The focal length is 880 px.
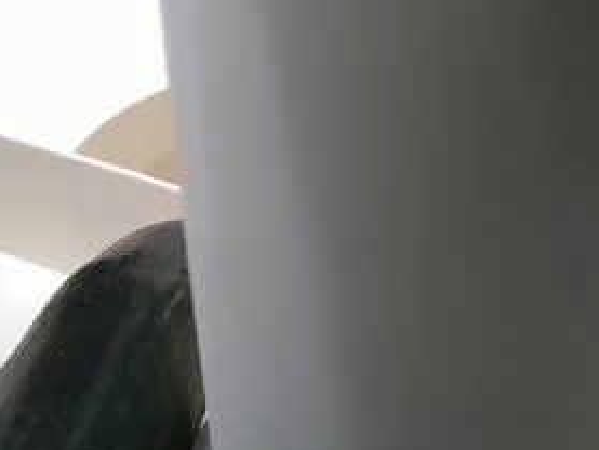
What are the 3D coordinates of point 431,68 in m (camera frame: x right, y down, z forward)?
(0.007, -0.008, 0.045)

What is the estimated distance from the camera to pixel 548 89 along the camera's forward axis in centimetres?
4.4

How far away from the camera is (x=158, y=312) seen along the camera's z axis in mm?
70

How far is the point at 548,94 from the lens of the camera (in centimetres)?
4.4

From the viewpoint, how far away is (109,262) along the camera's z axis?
0.074 meters

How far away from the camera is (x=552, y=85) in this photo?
44mm

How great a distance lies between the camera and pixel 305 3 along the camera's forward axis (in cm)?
4.5

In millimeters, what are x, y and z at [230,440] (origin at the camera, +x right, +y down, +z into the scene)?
(-5, 14, 59)

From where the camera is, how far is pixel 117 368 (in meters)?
0.065

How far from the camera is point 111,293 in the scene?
0.232 ft

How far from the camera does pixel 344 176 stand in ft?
0.163

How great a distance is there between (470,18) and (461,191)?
10 mm

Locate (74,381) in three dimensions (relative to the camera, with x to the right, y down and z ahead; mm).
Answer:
(-16, 11, 64)
